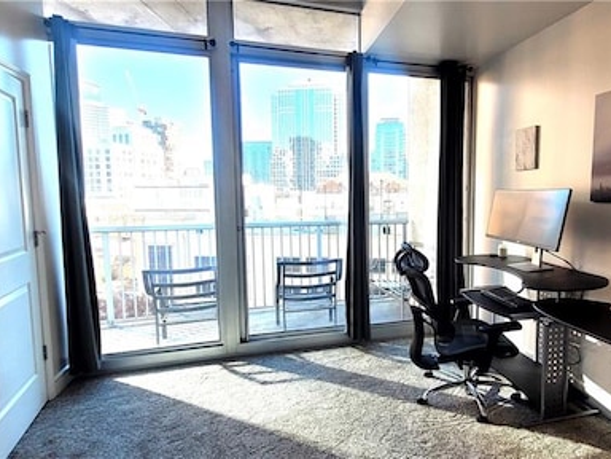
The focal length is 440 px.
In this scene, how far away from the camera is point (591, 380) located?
2.46m

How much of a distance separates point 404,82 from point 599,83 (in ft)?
5.71

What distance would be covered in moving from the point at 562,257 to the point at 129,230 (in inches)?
131

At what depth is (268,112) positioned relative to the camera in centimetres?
356

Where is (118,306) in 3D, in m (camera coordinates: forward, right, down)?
(4.21, -1.61, 0.68)

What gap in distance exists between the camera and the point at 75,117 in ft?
10.4

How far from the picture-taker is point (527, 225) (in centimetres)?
263

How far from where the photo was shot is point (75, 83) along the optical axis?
3.19 metres

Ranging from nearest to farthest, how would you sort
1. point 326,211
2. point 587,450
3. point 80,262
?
point 587,450 < point 80,262 < point 326,211

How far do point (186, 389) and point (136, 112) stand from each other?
1976mm

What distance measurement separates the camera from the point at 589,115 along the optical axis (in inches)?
92.9

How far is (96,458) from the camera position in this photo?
2.38m

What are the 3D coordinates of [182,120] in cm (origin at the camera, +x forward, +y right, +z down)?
(345, -89, -81)

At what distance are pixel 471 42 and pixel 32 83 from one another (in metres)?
2.90

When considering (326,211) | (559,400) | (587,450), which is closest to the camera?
(587,450)

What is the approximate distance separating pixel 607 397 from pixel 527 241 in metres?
1.01

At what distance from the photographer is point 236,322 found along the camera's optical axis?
11.7 feet

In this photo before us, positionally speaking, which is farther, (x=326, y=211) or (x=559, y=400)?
(x=326, y=211)

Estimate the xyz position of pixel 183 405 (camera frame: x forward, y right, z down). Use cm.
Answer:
(286, -73, 108)

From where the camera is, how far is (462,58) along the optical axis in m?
3.52

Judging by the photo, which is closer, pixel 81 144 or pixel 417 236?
pixel 81 144

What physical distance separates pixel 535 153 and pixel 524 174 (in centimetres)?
21

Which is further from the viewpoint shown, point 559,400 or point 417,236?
point 417,236
